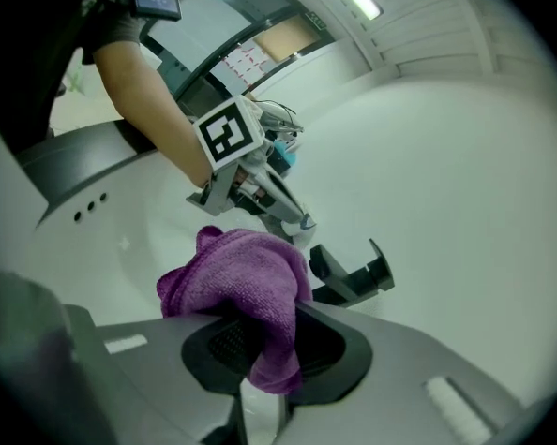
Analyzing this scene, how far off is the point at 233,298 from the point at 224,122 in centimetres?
16.3

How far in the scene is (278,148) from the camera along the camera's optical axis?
79.5 centimetres

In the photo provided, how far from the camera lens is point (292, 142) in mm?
1086

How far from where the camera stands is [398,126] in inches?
18.22

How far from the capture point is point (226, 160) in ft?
0.464

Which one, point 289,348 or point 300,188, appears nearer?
point 289,348

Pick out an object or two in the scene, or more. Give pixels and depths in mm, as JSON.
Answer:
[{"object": "purple cloth", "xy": [247, 270], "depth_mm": 84}]

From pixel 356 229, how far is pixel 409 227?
0.121 metres

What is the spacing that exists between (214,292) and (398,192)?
43.6 cm

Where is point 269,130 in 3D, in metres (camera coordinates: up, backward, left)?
(0.672, -0.935, 0.067)

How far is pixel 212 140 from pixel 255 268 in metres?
0.142

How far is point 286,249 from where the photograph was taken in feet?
0.328

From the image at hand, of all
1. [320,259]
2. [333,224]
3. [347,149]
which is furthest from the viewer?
[347,149]

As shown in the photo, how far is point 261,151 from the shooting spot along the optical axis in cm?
18.0

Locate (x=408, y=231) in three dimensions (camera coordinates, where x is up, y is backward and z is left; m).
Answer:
(-0.018, -0.231, -0.270)

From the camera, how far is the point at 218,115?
0.411 feet

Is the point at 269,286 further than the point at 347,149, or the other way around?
the point at 347,149

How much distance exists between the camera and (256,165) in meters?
0.172
